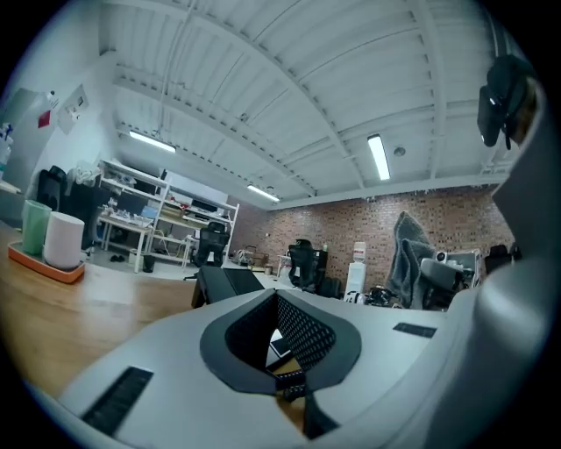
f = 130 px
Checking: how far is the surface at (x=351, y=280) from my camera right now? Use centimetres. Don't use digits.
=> Two hundred fifty-one centimetres.
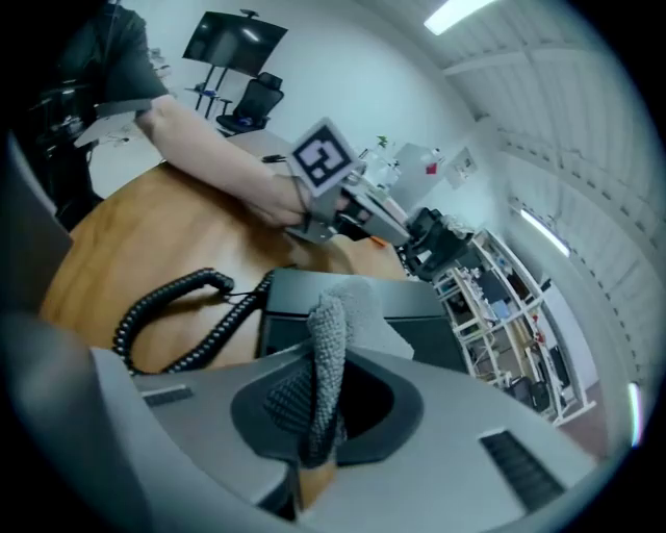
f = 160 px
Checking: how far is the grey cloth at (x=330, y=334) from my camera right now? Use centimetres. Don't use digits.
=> Nine centimetres.
